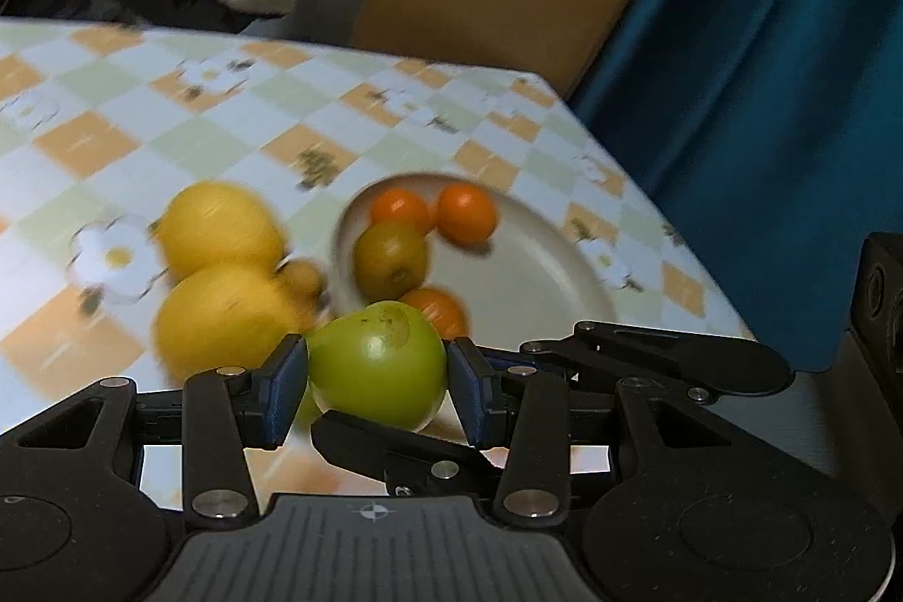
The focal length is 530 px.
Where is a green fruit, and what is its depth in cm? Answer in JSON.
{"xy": [389, 253], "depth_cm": 27.3}
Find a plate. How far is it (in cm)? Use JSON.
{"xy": [531, 286], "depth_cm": 34.7}
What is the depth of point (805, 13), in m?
0.410
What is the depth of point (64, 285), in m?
0.233
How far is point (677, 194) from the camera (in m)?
0.603
